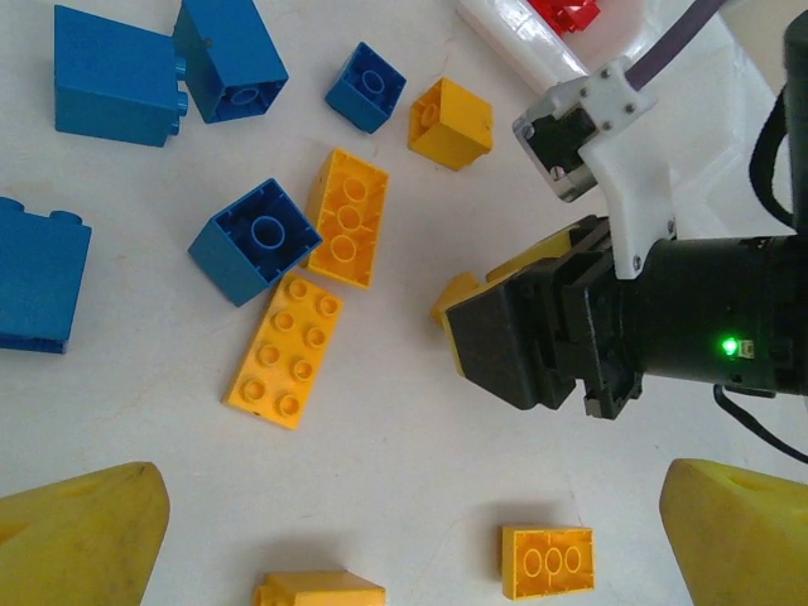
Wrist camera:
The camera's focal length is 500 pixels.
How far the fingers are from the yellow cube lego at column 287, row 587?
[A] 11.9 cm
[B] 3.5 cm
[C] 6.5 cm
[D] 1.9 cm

A

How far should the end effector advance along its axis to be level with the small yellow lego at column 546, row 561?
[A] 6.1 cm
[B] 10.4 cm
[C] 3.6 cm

B

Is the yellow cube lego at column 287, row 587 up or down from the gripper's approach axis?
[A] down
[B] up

A

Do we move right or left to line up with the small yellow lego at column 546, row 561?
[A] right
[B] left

A

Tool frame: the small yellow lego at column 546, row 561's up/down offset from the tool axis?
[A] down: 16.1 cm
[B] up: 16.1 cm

A

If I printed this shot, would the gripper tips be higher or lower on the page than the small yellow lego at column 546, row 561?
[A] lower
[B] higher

B

